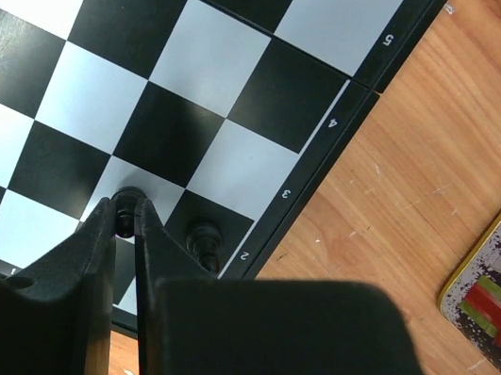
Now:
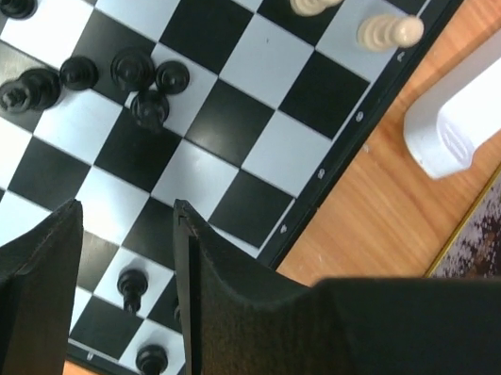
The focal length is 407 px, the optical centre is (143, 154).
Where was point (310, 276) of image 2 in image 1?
[364, 193]
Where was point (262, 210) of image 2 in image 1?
[304, 97]
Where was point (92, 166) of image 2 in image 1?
[67, 41]
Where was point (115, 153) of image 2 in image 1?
[97, 20]
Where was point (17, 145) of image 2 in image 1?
out of view
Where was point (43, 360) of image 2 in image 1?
on the gripper
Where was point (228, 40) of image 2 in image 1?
out of view
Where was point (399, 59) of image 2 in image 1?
out of view
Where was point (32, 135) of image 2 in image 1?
out of view
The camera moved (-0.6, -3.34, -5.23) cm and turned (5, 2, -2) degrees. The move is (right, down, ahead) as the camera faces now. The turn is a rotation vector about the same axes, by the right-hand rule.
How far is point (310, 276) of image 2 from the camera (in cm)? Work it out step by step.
Same point in image 1: (364, 193)
Lens distortion: small
Corrected for the turn = (364, 193) rotated by (-5, -2, 2) degrees = (347, 236)
Parallax in y = 236 − 276 = -40 px
Pixels from centre = 236 − 154 = 82 px
Depth = (focal length × move down − pixels from centre × move ahead) ÷ parallax = (407 × (-3.34) − 82 × (-5.23)) ÷ (-40) = (-1359.38 − (-428.86)) ÷ (-40) = -930.52 ÷ (-40) = 23.3 cm
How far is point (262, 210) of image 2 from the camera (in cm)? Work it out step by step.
Same point in image 1: (304, 97)
Lens distortion: small
Corrected for the turn = (304, 97) rotated by (-5, -2, 2) degrees = (288, 139)
Parallax in y = 139 − 210 = -71 px
Pixels from centre = 139 − 154 = -15 px
Depth = (focal length × move down − pixels from centre × move ahead) ÷ parallax = (407 × (-3.34) − (-15) × (-5.23)) ÷ (-71) = (-1359.38 − 78.45) ÷ (-71) = -1437.83 ÷ (-71) = 20.3 cm
